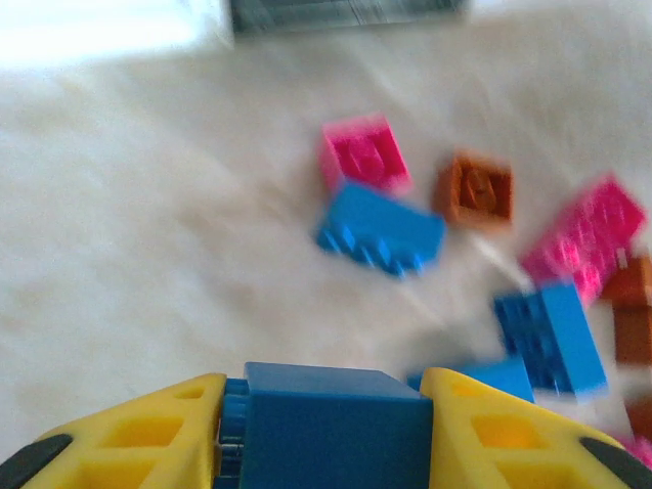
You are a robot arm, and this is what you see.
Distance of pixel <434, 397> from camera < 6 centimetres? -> no
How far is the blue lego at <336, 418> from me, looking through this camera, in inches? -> It's about 2.8 inches away.
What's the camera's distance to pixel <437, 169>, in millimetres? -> It's 213 millimetres away.
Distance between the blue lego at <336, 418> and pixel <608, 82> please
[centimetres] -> I get 29.9 centimetres.
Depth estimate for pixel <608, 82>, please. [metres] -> Approximately 0.263 metres.
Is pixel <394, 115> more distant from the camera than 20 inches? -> no
